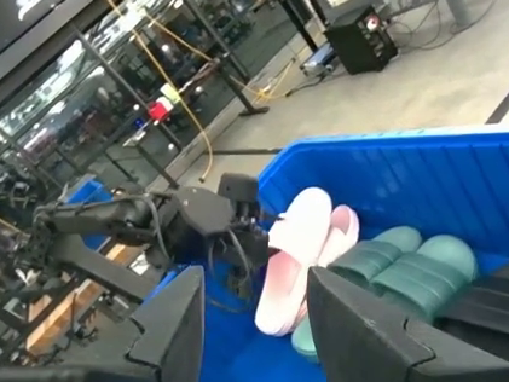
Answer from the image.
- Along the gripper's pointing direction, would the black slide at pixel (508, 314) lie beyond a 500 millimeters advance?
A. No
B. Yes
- A.
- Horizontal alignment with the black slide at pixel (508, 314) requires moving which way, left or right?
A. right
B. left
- A.
